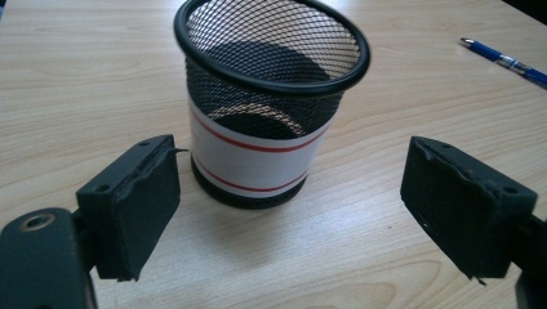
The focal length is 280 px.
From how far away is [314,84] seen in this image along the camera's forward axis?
108 millimetres

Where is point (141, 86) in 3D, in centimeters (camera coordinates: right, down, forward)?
(-10.9, -5.6, 23.2)

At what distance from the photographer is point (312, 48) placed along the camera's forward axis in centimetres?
16.0

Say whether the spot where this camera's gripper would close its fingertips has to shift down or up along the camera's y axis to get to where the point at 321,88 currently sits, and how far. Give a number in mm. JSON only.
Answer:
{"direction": "up", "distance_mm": 32}

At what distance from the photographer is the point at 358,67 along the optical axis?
0.120 metres

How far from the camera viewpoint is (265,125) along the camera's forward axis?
0.123 m

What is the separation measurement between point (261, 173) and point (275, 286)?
0.208ft

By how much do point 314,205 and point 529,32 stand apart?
54.5 cm

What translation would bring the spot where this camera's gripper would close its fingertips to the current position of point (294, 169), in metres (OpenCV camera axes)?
(0.002, 0.002, 0.042)

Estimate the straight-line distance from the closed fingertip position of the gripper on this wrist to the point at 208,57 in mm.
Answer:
59

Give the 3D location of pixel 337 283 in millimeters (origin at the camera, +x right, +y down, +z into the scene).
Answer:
(37, 75, 159)

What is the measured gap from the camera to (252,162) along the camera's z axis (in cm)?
14.3

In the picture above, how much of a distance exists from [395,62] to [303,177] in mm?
231

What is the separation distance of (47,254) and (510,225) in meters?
0.100

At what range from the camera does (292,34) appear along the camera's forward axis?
16.2 cm

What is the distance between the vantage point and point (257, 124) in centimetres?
12.3

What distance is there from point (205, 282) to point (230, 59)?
0.125 metres

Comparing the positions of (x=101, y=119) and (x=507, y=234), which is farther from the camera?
(x=101, y=119)

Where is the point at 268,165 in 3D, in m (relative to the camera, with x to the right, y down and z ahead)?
(-0.002, 0.006, 0.144)

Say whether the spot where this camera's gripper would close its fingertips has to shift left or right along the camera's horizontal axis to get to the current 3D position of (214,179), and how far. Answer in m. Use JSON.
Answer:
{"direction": "left", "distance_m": 0.044}

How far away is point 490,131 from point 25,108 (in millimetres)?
401

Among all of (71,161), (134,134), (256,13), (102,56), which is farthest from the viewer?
(102,56)

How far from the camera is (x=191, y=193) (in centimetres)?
17.9

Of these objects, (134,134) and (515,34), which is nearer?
(134,134)

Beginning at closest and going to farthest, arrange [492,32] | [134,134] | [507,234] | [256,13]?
[507,234]
[256,13]
[134,134]
[492,32]

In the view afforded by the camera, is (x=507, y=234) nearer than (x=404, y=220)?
Yes

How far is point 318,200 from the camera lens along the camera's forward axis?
19.3 centimetres
